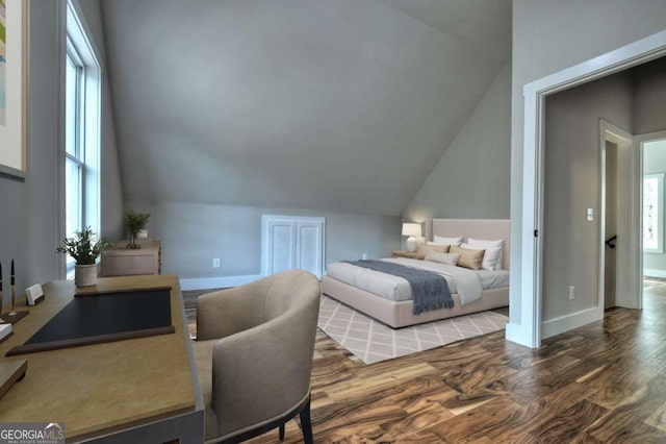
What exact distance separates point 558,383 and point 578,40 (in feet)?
8.13

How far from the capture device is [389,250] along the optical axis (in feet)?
20.5

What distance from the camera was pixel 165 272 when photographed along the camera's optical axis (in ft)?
14.5

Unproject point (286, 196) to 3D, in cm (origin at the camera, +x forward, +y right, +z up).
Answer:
(495, -75, 41)

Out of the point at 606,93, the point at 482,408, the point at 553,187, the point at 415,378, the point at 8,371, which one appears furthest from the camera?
the point at 606,93

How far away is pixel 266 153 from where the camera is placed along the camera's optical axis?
421cm

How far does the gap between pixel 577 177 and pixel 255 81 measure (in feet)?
11.3

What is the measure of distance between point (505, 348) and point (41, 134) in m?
3.32

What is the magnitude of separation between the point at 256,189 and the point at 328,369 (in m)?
3.12

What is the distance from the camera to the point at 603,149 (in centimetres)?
325

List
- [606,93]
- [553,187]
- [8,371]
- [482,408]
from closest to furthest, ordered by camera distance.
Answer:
[8,371]
[482,408]
[553,187]
[606,93]

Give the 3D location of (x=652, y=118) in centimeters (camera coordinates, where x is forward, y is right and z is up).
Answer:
(353, 368, 119)

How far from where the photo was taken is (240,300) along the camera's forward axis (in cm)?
156

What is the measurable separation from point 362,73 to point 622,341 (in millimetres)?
3719

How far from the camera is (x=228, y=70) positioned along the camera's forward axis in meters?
3.21

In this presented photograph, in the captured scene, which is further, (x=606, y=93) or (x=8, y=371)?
(x=606, y=93)

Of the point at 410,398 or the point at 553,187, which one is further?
the point at 553,187

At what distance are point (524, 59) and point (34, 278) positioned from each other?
11.9ft

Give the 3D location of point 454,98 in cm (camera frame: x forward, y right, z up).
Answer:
(451, 178, 181)

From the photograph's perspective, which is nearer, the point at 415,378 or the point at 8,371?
the point at 8,371

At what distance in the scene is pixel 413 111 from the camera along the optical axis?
4395 millimetres

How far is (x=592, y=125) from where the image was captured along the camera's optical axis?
315cm

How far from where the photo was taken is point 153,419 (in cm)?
52
